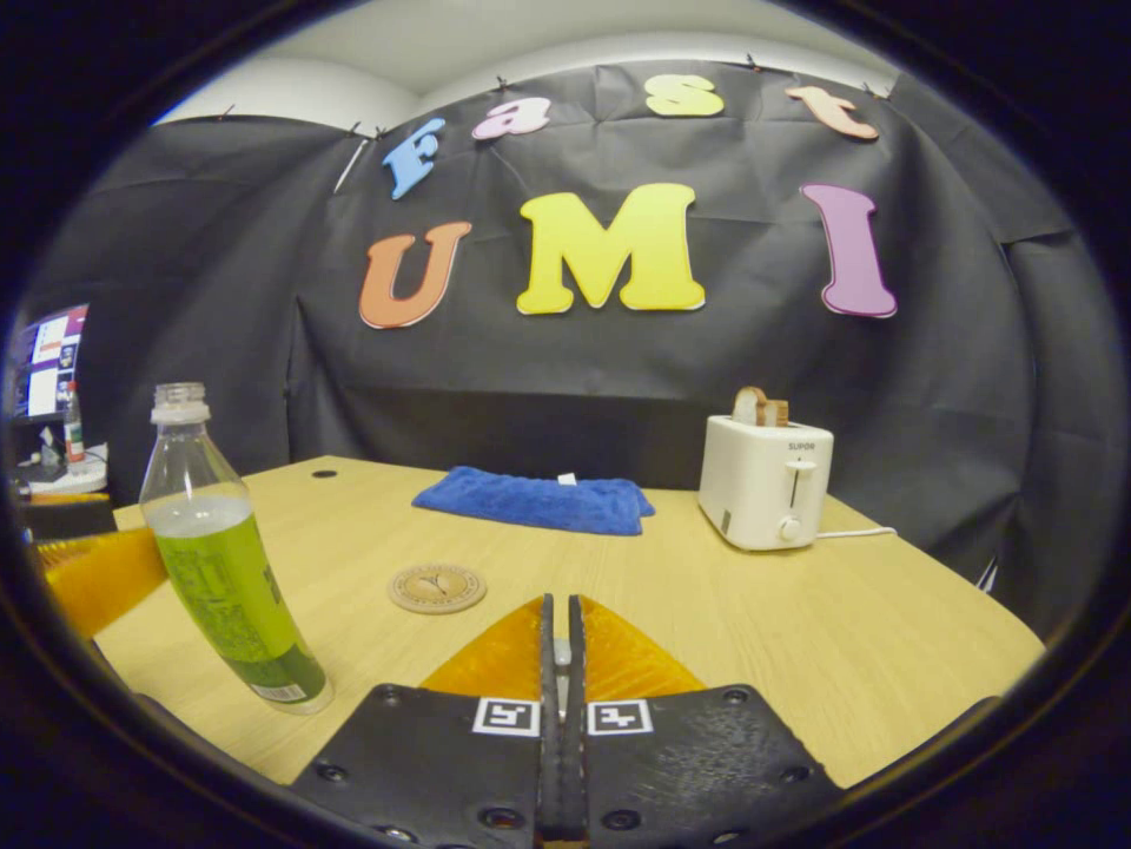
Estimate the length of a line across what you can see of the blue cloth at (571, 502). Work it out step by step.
Real size ≈ 36.1 cm
Edges: (424, 491), (653, 509)
Size in pixels = √((653 − 424)² + (509 − 491)²) = 230 px
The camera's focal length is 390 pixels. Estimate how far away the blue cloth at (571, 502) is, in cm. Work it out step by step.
Depth = focal length × real size ÷ size in pixels = 390 × 36.1 ÷ 230 = 61.2 cm
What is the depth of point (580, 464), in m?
0.769
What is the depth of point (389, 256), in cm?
86.3
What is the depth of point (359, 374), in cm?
93.1
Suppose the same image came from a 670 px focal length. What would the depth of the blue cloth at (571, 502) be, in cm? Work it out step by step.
Depth = focal length × real size ÷ size in pixels = 670 × 36.1 ÷ 230 = 105.2 cm
